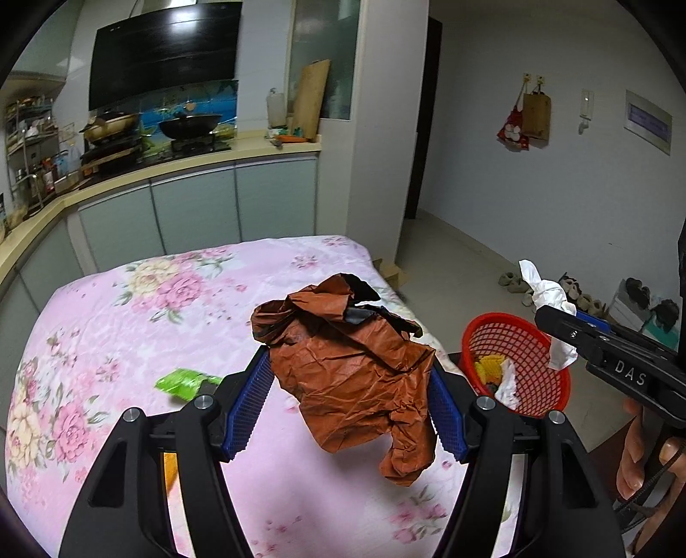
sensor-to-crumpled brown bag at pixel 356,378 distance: 9.3 cm
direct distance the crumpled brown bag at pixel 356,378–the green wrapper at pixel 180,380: 20.1 cm
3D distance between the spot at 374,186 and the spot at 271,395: 95.0 cm
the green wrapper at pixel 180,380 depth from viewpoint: 20.4 cm
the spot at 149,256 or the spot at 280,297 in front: The spot at 280,297
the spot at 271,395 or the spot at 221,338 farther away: The spot at 221,338
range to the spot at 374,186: 101.6 cm
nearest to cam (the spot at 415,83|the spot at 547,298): The spot at 547,298
